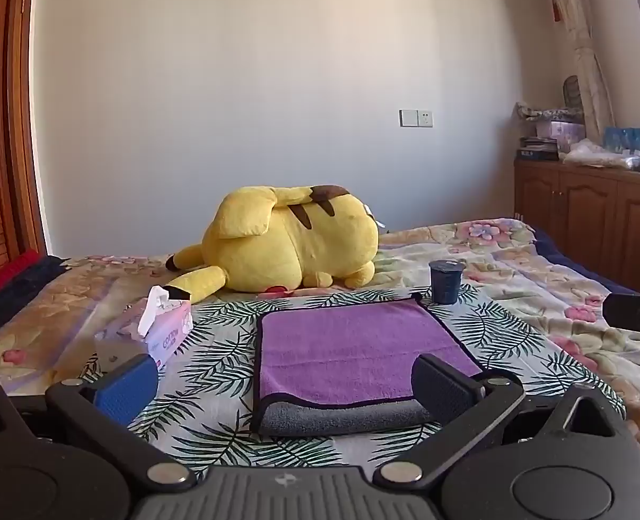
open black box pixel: Not in this picture
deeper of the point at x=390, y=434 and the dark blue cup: dark blue cup
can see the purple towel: YES
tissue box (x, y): x=154, y=331
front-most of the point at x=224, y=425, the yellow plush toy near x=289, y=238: point at x=224, y=425
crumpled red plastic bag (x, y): Crumpled red plastic bag not found
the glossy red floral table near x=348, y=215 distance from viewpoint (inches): Not in frame
